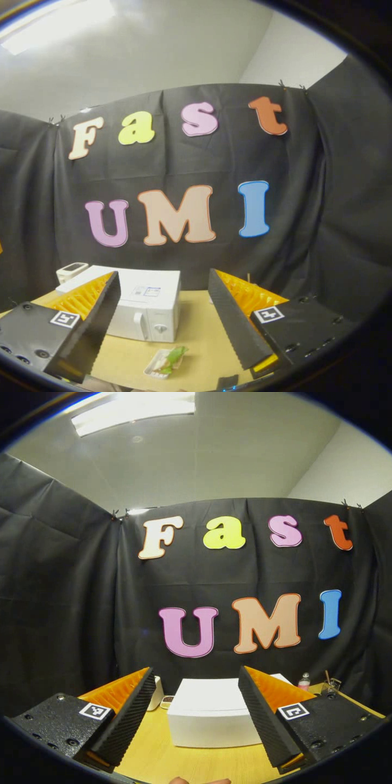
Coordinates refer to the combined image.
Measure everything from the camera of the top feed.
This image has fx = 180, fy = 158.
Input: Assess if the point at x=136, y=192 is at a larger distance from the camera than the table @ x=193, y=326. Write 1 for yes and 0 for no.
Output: 1
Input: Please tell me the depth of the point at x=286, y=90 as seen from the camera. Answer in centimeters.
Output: Measured from the camera, the point at x=286, y=90 is 81.7 centimeters away.
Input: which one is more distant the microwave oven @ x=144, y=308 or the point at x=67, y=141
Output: Given the microwave oven @ x=144, y=308 and the point at x=67, y=141, the farther one from the lens is the point at x=67, y=141.
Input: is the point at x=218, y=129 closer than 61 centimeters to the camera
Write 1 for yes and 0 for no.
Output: 0
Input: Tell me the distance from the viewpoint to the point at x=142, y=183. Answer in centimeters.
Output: Relative to the camera, the point at x=142, y=183 sits at a depth of 84.7 centimeters.
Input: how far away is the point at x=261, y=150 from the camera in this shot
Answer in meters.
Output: Along the camera's viewing axis, the point at x=261, y=150 is 0.828 meters out.
